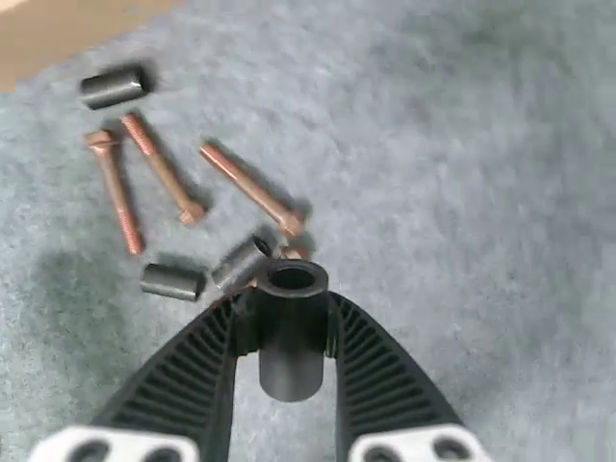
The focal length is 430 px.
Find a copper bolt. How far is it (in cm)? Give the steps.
Position in the image: (99, 141)
Edge pixels: (97, 132), (143, 250)
Apparent size = sqrt((143 - 97)^2 + (250 - 132)^2) = 127 px
Physical size: about 7.3 cm
Depth = focal length * physical size / apparent size = 430 * 7.3 / 127 = 24.7 cm
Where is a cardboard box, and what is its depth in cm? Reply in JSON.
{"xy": [43, 33], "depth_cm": 21.4}
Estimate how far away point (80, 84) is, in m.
0.257
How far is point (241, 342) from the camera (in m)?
0.116
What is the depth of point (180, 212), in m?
0.252
